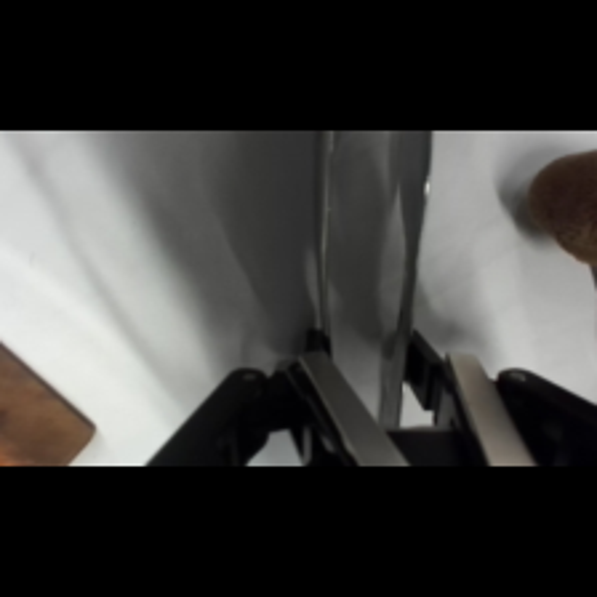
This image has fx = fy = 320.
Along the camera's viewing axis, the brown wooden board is 5.8 inches out.
